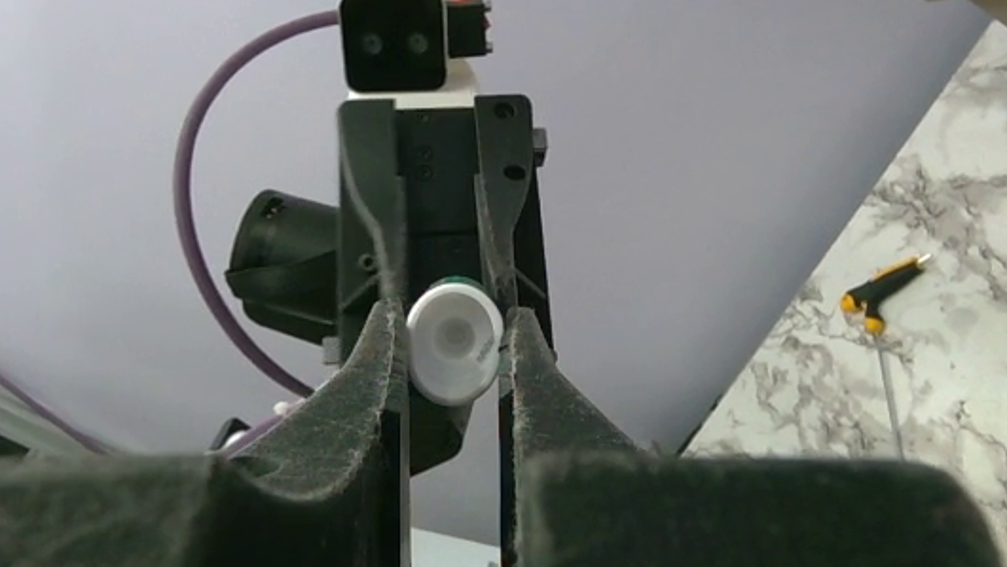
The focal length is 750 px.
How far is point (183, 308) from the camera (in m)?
0.76
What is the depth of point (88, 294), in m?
0.75
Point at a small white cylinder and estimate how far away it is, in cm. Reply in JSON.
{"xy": [454, 325], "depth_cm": 13.6}
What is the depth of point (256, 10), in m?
0.71
